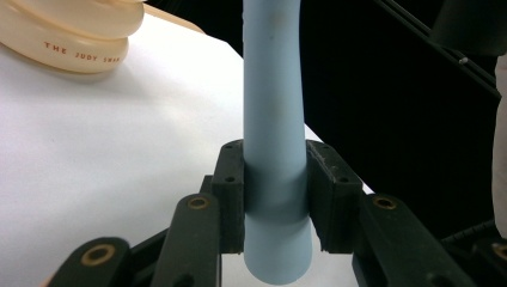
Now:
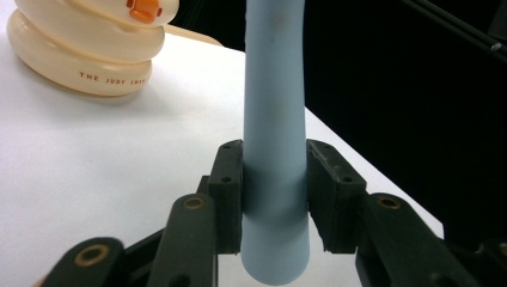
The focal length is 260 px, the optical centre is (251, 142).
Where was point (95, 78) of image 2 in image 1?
[62, 50]
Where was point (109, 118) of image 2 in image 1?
[77, 96]
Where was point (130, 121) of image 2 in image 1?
[101, 101]
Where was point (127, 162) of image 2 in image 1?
[95, 144]
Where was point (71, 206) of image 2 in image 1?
[26, 187]
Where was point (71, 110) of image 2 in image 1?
[32, 83]
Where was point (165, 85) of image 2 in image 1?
[142, 67]
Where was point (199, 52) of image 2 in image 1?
[180, 36]
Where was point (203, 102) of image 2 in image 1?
[182, 88]
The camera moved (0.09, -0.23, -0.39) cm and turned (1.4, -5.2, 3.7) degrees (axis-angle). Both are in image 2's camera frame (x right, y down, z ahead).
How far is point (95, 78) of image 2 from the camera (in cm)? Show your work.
Same point in image 1: (62, 50)
Lens distortion: small
Corrected for the turn = (62, 50) rotated by (-1.4, 5.2, -3.7) degrees = (92, 73)
Parallax in y = 73 - 78 = -5 px, too small to triangulate
Depth by eye: about 19.2 cm
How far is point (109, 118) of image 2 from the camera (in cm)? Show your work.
Same point in image 1: (77, 96)
Lens distortion: small
Corrected for the turn = (77, 96) rotated by (-1.4, 5.2, -3.7) degrees = (108, 115)
Parallax in y = 115 - 118 = -3 px, too small to triangulate
Depth by eye: about 20.2 cm
